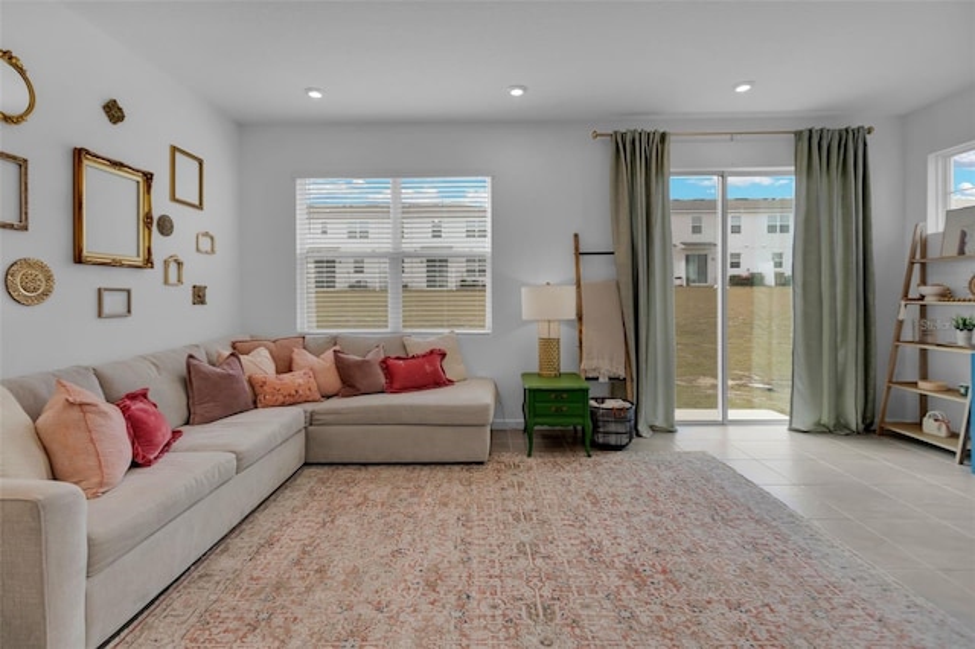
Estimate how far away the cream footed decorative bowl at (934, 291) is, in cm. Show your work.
Edges: (918, 292), (950, 292)
Actual size ≈ 25.7 cm
Size in the image = 950 - 918 = 32 px
Focal length ≈ 530 px
Depth = focal length · actual size / size in the image = 530 · 25.7 / 32 = 425.7 cm
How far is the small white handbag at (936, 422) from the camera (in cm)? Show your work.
Edges: (921, 425), (950, 425)
Actual size ≈ 22.6 cm
Size in the image = 950 - 921 = 29 px
Depth = focal length · actual size / size in the image = 530 · 22.6 / 29 = 413.0 cm
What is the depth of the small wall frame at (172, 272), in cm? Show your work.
Edges: (173, 254), (173, 286)
Actual size ≈ 22.8 cm
Size in the image = 286 - 254 = 32 px
Depth = focal length · actual size / size in the image = 530 · 22.8 / 32 = 377.6 cm
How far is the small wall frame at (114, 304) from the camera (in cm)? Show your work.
Edges: (96, 302), (132, 302)
Actual size ≈ 21.5 cm
Size in the image = 132 - 96 = 36 px
Depth = focal length · actual size / size in the image = 530 · 21.5 / 36 = 316.5 cm
